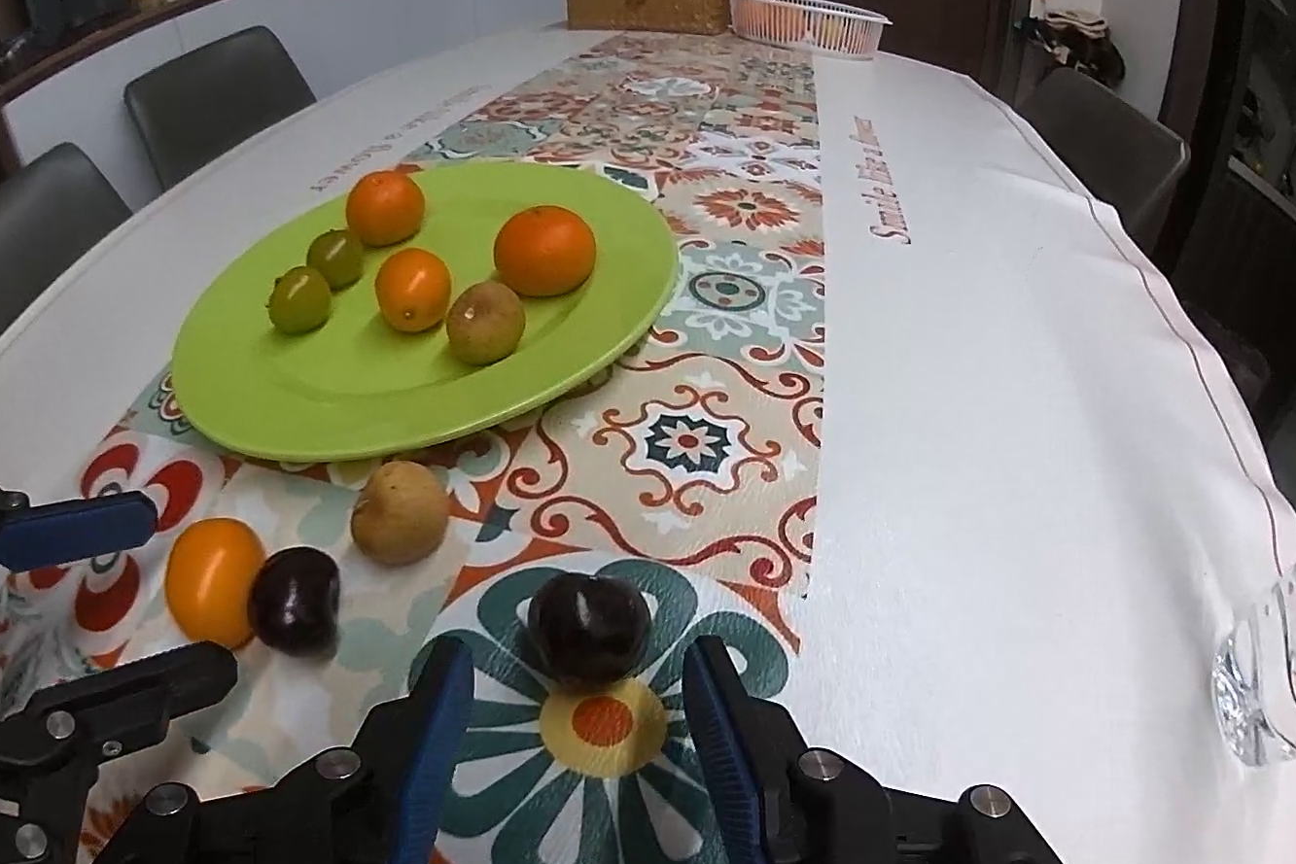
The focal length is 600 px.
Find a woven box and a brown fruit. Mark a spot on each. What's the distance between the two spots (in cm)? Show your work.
Woven box: pixel (642, 4), depth ≈ 71.0 cm
Brown fruit: pixel (400, 512), depth ≈ 14.8 cm
Offset across the image ≈ 77.8 cm
Depth offset = 71.0 − 14.8 = 56.2 cm
Distance = √(offset across the image² + depth offset²) = √(77.8² + 56.2²) = 96.0 cm
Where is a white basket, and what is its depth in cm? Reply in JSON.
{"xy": [808, 17], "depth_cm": 61.9}
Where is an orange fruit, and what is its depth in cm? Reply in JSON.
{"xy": [213, 578], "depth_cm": 13.6}
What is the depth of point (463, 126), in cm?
41.8
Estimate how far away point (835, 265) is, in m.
0.251
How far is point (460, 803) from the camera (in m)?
0.121
